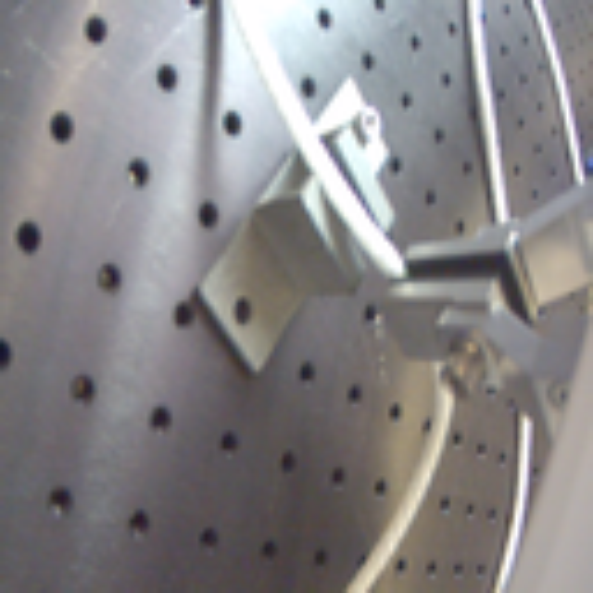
> is point x=169, y=85 more distant from the lens than point x=521, y=271
yes
> Find the depth of the fixture at x=284, y=252. [millimeters]
158 mm
> Which has more distance from the camera: point x=349, y=224 or point x=539, y=104?
point x=539, y=104
> I'm trying to tell which is farther from the camera, point x=530, y=308 or point x=294, y=294.
point x=294, y=294
> Please report the distance between the lens and point x=164, y=465. [millimeters]
141 mm
> Can you measure point x=521, y=271 to the fixture at x=284, y=252 (millimeters)?
75 mm
